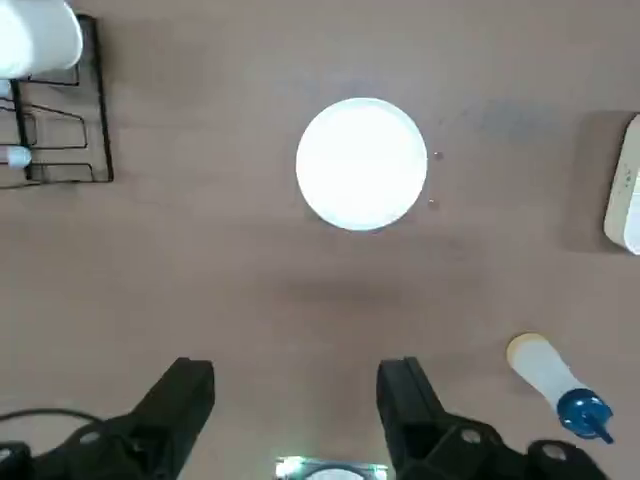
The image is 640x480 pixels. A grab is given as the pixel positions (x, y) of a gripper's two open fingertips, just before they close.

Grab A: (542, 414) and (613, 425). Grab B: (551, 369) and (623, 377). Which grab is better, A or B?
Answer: A

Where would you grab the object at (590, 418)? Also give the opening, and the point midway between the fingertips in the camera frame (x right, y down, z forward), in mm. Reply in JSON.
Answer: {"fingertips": [[577, 443], [585, 381]], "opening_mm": 88, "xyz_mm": [320, 210, 475]}

